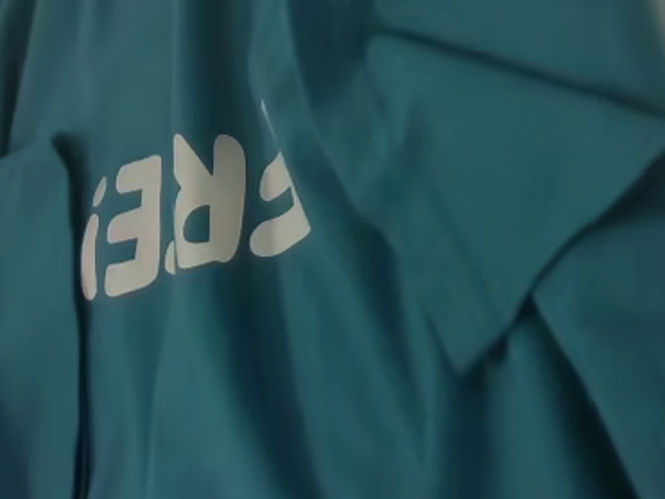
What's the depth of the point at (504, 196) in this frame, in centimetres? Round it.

~25 cm

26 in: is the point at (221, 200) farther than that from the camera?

no

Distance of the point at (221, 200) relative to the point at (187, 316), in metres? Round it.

~0.04 m

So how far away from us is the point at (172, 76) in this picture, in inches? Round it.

~15 in

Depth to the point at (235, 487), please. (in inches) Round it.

~13 in

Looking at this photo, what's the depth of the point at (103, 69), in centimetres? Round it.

~47 cm

